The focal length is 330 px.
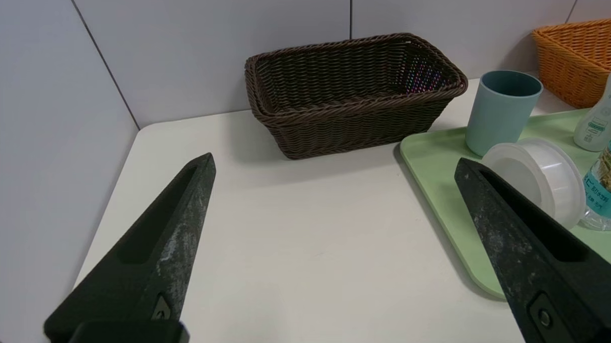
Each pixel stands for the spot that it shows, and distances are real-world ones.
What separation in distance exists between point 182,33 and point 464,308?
0.528 metres

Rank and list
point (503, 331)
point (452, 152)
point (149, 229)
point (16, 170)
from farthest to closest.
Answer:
1. point (452, 152)
2. point (16, 170)
3. point (503, 331)
4. point (149, 229)

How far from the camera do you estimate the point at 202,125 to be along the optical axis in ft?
1.930

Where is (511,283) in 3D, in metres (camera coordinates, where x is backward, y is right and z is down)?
(-0.088, 0.057, 0.031)

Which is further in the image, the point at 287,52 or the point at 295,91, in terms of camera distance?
the point at 295,91

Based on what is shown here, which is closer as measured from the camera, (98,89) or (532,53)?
(98,89)

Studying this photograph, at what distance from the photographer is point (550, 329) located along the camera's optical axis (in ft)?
0.240

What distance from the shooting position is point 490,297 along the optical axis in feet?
1.022

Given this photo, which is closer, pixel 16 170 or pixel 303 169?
pixel 16 170

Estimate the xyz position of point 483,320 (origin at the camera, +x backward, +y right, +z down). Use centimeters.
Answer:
(-29.6, 16.6, 13.9)

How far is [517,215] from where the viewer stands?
0.091 m

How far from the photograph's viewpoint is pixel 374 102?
1.338 ft

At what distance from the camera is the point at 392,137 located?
487 millimetres

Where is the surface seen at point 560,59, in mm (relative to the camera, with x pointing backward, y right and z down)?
(-519, 416, -183)

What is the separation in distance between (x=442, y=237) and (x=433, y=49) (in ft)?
0.991

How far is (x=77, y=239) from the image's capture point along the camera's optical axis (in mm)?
388

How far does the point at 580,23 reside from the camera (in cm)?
57.7

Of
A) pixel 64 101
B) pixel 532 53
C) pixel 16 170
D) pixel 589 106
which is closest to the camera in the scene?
pixel 16 170

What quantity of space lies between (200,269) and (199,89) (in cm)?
33.6

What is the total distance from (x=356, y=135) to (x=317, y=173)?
0.078 meters

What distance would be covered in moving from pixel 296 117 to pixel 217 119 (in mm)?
251

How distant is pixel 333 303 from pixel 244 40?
41.9 centimetres

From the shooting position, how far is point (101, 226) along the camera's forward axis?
16.77 inches
